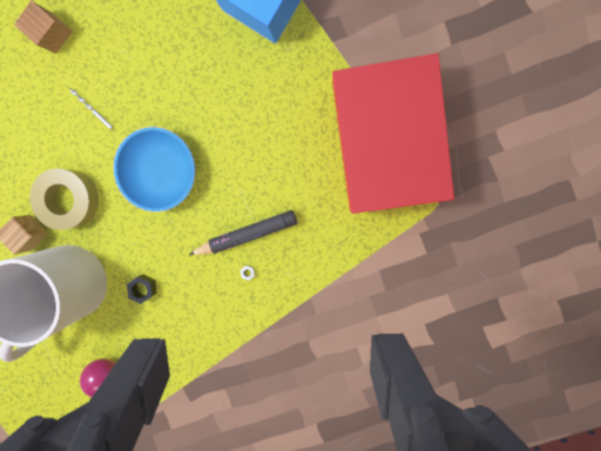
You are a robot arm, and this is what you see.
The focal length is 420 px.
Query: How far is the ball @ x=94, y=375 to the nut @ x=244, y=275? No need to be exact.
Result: around 18 centimetres
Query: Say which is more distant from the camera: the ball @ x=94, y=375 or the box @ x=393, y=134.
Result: the ball
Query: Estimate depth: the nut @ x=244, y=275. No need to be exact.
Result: around 44 centimetres
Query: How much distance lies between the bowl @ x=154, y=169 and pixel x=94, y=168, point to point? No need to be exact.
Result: around 7 centimetres
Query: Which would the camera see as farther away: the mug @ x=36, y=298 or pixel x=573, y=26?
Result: the mug @ x=36, y=298
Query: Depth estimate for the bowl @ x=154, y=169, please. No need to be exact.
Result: around 43 centimetres
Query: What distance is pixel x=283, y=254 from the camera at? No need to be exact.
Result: around 43 centimetres
